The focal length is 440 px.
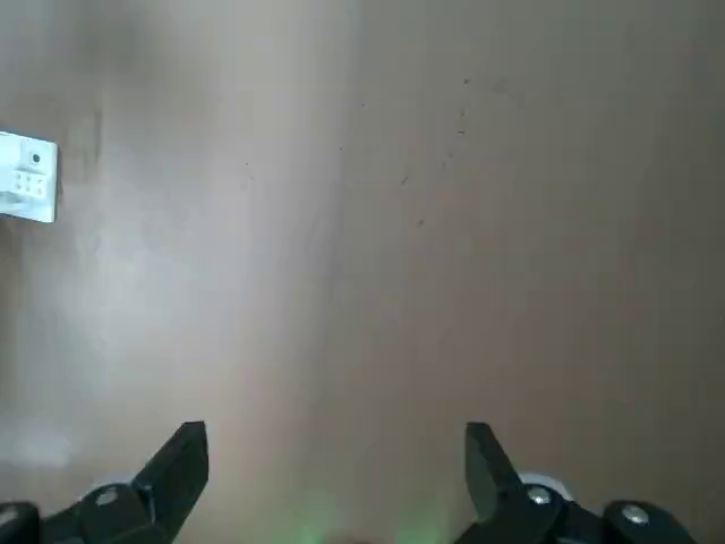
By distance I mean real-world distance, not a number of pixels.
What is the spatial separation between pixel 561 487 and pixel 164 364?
0.595 m

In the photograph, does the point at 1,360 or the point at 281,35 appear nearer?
the point at 281,35

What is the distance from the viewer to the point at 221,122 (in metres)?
0.524

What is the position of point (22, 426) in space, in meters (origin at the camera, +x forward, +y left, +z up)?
(0.628, 0.493, -0.220)

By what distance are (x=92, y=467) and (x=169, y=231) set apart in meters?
0.383

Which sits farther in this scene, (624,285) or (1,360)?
(1,360)

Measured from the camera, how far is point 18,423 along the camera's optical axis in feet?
2.058

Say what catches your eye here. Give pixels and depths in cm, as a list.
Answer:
- rack [28,175]: 53.3 cm

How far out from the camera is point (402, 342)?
587mm

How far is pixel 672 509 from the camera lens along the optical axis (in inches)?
25.32

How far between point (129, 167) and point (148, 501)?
527 mm

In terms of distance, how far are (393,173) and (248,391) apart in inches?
13.95

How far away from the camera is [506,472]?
108mm

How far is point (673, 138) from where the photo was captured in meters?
0.519

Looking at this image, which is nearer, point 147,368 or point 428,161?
point 428,161

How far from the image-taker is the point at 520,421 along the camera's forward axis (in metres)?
0.612

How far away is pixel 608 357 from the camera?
0.588 metres

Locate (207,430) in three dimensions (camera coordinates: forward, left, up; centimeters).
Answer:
(62.4, 22.3, -22.3)
